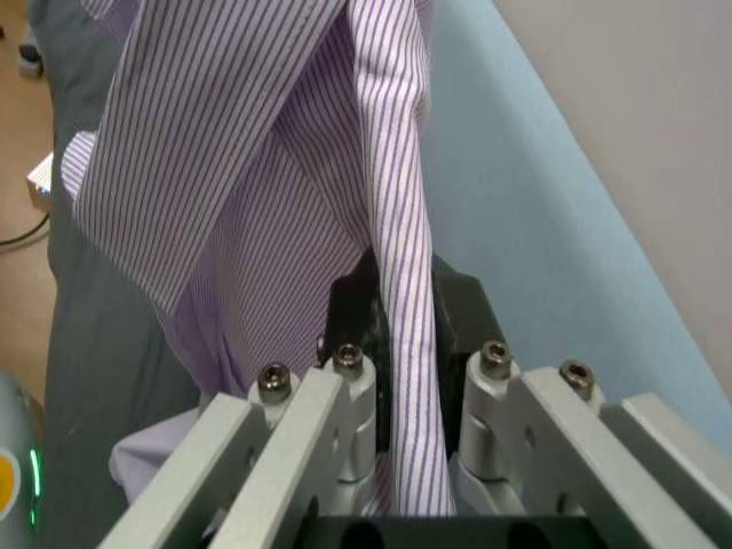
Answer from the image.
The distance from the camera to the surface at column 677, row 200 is 19.8 inches.
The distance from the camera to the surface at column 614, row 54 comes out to 21.9 inches.
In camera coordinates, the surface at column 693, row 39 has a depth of 18.9 inches.
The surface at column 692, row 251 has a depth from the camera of 19.4 inches.
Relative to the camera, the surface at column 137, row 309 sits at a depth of 20.4 inches.
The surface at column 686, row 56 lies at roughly 19.2 inches from the camera.
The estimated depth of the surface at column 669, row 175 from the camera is 20.0 inches.
